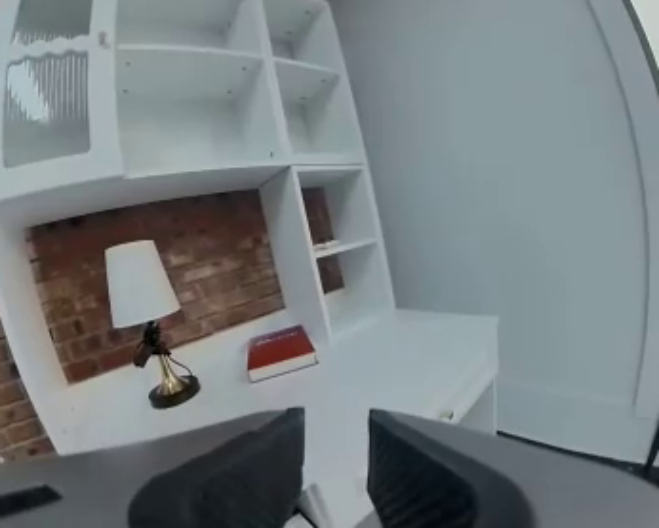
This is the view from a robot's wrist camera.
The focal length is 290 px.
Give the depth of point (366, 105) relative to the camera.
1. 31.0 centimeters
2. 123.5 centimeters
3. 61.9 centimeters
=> 2
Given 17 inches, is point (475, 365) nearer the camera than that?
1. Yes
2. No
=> 2
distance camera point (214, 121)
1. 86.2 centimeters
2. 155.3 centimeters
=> 1
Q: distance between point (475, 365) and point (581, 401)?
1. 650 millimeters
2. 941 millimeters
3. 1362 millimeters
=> 1
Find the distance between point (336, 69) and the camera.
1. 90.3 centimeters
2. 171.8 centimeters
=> 1
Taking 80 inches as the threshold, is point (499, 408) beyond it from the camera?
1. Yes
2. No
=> 2
